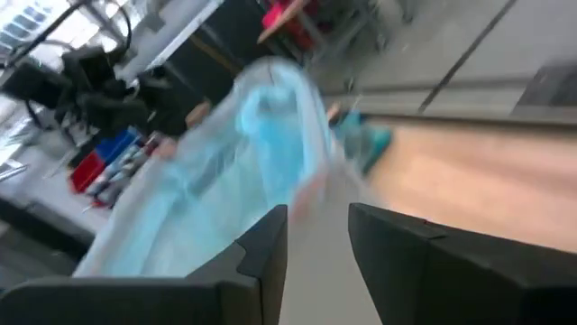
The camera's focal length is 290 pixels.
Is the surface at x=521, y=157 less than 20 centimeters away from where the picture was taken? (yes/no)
No
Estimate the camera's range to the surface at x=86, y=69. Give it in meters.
Roughly 0.389 meters.
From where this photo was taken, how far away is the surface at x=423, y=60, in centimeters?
About 241.3 centimeters from the camera.
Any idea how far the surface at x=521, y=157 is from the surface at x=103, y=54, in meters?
Looks like 0.610 meters.
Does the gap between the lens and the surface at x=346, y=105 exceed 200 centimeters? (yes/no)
Yes
